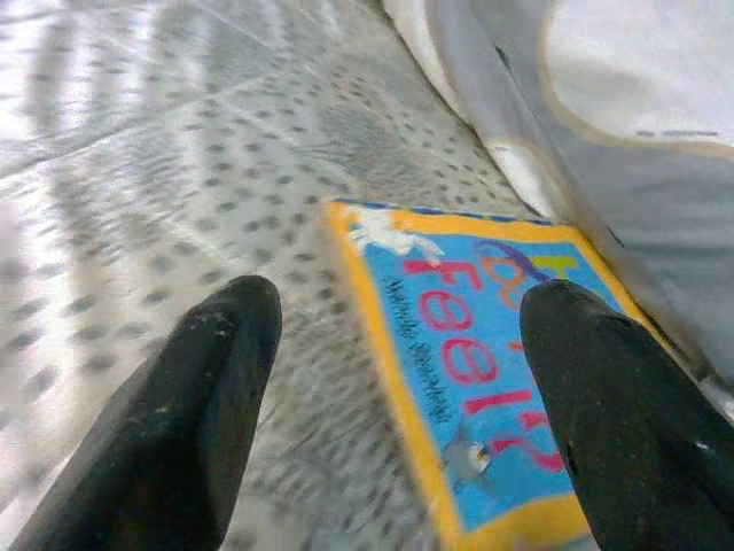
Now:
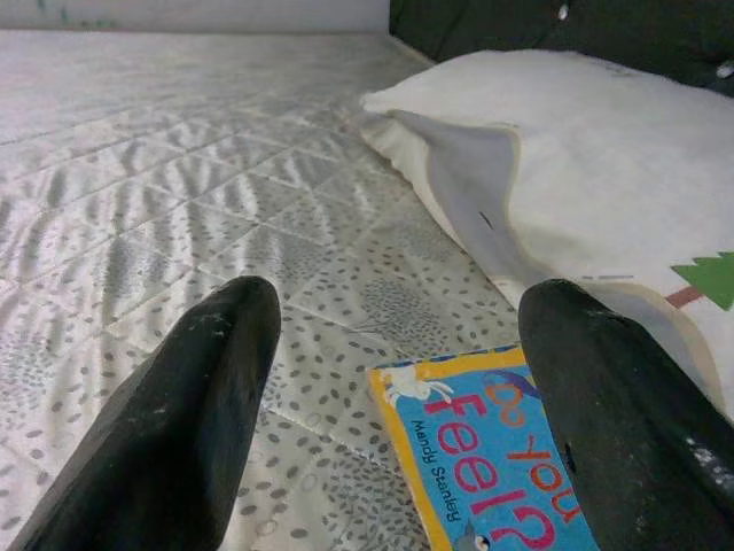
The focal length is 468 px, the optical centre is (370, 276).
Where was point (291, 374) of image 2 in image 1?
[207, 182]
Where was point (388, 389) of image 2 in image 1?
[353, 231]
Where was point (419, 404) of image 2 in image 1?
[395, 259]
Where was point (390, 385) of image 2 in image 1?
[357, 225]
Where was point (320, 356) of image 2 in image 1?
[254, 170]
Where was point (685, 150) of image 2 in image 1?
out of view
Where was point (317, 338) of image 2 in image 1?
[252, 148]
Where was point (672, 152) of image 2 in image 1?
out of view
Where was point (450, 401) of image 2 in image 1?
[436, 263]
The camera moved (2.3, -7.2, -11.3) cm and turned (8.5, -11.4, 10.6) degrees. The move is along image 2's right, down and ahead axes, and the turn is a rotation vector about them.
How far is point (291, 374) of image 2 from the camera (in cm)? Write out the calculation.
In image 1: (207, 182)
Lens distortion: small
Without the rotation = (207, 182) rotated by (-8.5, 11.4, -10.6) degrees = (300, 276)
Disparity in y = 276 - 374 = -98 px
Pixels from centre = 276 - 276 = 0 px
Depth = (focal length · move down - pixels from centre · move ahead) / disparity = (468 · (-7.2) - 0 · (-11.3)) / (-98) = (-3369.6 - 0) / (-98) = -3369.6 / (-98) = 34.4 cm
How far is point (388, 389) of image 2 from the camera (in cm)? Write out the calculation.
In image 1: (353, 231)
Lens distortion: small
Without the rotation = (353, 231) rotated by (-8.5, 11.4, -10.6) degrees = (445, 296)
Disparity in y = 296 - 389 = -93 px
Pixels from centre = 296 - 276 = 20 px
Depth = (focal length · move down - pixels from centre · move ahead) / disparity = (468 · (-7.2) - 20 · (-11.3)) / (-93) = (-3369.6 - (-226)) / (-93) = -3143.6 / (-93) = 33.8 cm
